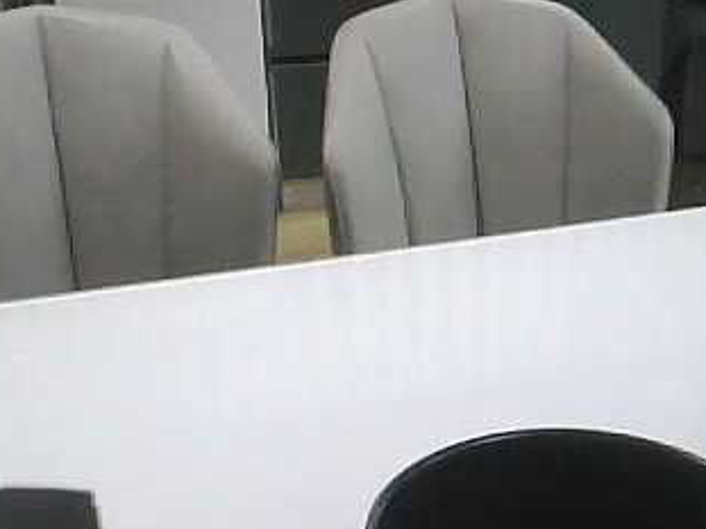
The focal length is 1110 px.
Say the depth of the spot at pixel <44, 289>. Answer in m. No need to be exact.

Roughly 1.41 m

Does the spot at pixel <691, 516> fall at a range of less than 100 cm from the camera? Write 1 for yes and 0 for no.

1

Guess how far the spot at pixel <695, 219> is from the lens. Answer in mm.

Roughly 1077 mm

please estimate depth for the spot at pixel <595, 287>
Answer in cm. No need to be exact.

Roughly 92 cm

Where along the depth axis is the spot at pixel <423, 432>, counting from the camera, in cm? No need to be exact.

Roughly 70 cm

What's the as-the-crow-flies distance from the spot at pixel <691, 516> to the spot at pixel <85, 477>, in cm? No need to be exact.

Roughly 36 cm

